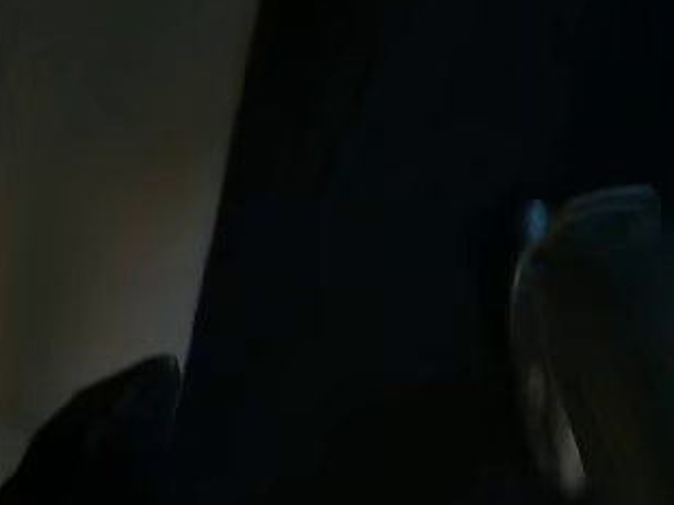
If I'm looking through this camera, how far away is pixel (x=92, y=406)?
A) 14.6 centimeters
B) 9.2 centimeters
Answer: B
Where along the depth axis is pixel (x=131, y=441), counting from the camera?
A) 6.2 centimeters
B) 13.3 centimeters
C) 9.1 centimeters
D) 4.3 centimeters
Answer: C
Measure pixel (x=131, y=441) to pixel (x=92, y=406), straight line. Report lengths in cm.
Answer: 0.5 centimeters
Is pixel (x=96, y=425) out past 7 centimeters from the camera?
A) No
B) Yes
Answer: B
Tell me how far into the scene pixel (x=139, y=458) sits, measured from the camera.
A) 19.2 centimeters
B) 9.4 centimeters
Answer: B
